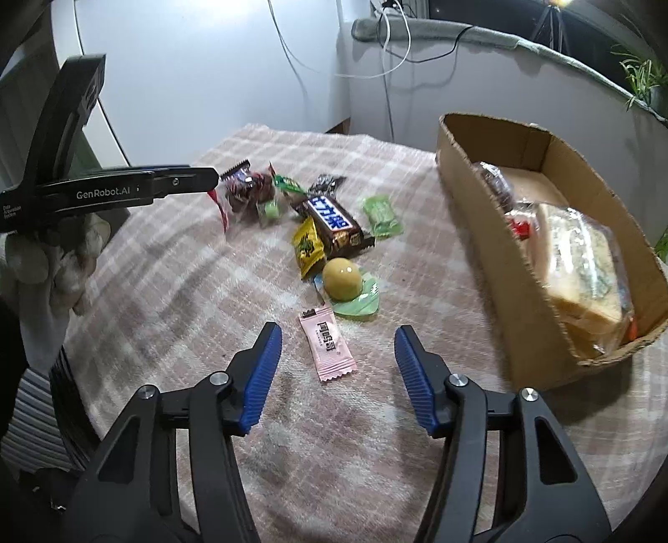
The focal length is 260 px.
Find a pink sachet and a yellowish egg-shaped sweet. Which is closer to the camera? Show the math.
Pink sachet: at (332, 357), depth ≈ 14.1 cm
Yellowish egg-shaped sweet: at (342, 277), depth ≈ 16.4 cm
Depths: 14.1 < 16.4
Closer to the camera: pink sachet
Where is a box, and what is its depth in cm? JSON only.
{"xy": [543, 359], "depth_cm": 8.5}
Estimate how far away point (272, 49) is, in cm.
37.3
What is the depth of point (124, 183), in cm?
9.5
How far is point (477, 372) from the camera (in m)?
0.13
